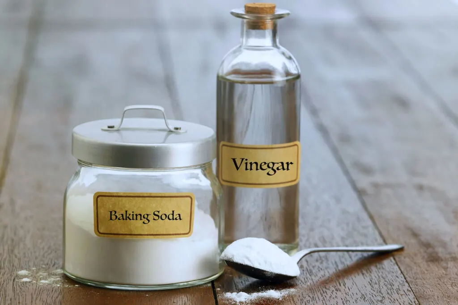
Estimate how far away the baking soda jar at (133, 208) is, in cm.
102.8
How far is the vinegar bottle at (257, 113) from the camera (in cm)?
111.8
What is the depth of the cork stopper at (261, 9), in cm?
109.5
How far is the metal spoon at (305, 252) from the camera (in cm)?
105.3
